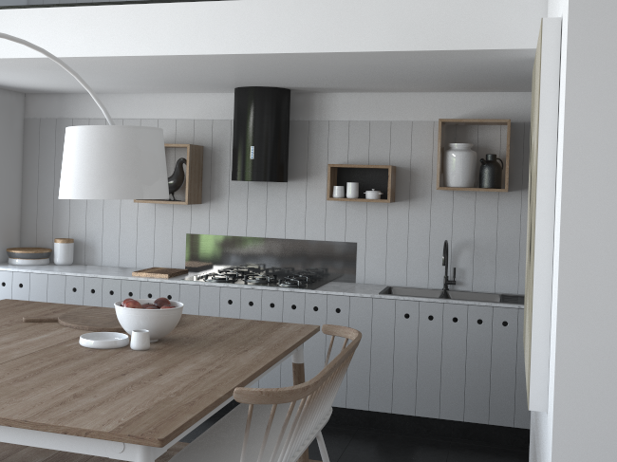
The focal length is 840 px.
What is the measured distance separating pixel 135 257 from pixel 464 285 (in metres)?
2.55

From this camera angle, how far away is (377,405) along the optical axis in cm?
567

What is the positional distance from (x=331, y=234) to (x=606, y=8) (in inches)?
160

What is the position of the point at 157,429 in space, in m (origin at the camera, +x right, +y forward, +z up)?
(-0.44, 2.46, -0.58)

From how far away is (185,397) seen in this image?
2.82 meters

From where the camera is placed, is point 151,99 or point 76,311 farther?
point 151,99

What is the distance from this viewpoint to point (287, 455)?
3.02 meters

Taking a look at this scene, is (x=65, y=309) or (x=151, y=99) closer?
(x=65, y=309)

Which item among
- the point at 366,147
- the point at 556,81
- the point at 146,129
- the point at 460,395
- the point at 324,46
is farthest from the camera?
the point at 366,147

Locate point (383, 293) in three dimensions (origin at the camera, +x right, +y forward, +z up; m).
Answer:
(0.50, 5.71, -0.42)

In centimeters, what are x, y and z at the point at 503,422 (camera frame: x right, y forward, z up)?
(123, 549, -121)

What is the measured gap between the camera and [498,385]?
5.48 meters

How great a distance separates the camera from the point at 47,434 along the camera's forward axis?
2540 mm

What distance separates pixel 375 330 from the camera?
18.5ft

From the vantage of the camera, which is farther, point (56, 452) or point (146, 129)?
point (56, 452)

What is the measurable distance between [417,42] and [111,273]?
3.13 meters

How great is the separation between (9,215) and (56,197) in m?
0.41

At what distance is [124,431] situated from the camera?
2.42m

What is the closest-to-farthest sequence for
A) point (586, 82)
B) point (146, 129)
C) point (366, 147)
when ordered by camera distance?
point (586, 82) → point (146, 129) → point (366, 147)

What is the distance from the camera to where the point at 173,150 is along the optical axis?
652cm

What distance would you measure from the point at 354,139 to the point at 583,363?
3.98 meters

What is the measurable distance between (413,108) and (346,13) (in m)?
1.94

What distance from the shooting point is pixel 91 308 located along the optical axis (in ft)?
15.0
